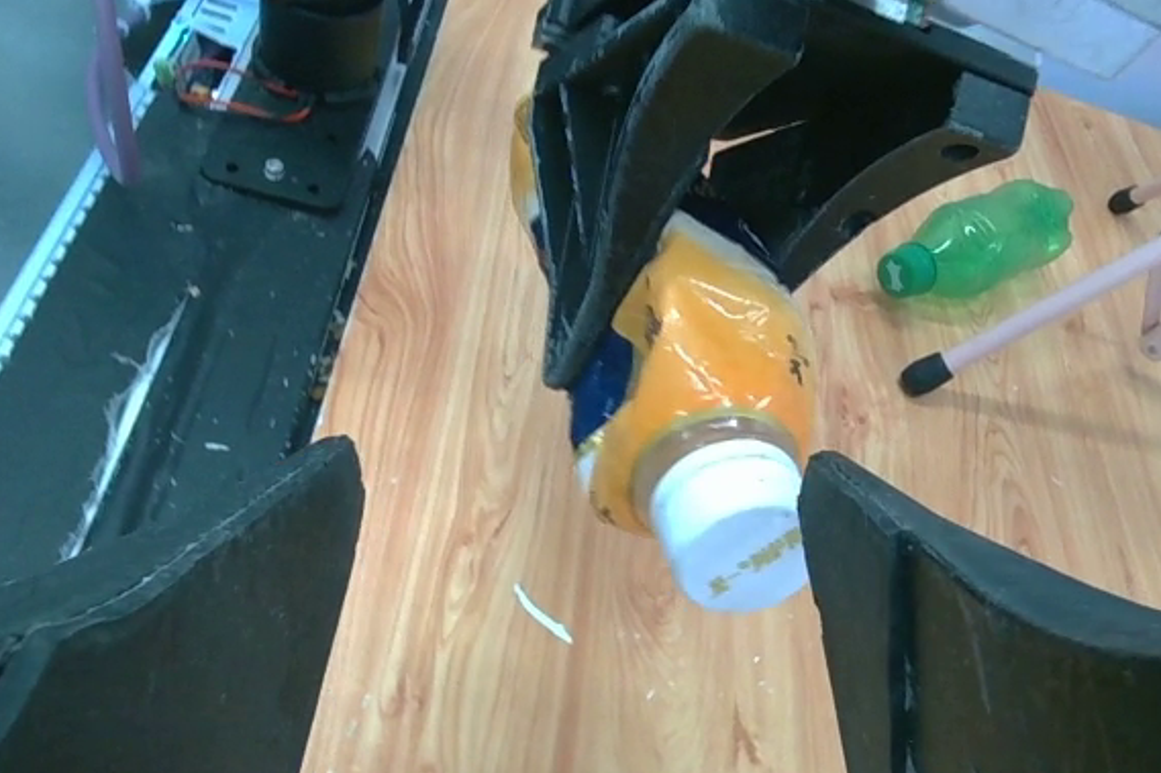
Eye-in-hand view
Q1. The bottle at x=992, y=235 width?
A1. 56 mm

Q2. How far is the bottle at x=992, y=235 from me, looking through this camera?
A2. 534 mm

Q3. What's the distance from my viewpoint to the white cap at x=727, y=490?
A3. 158 mm

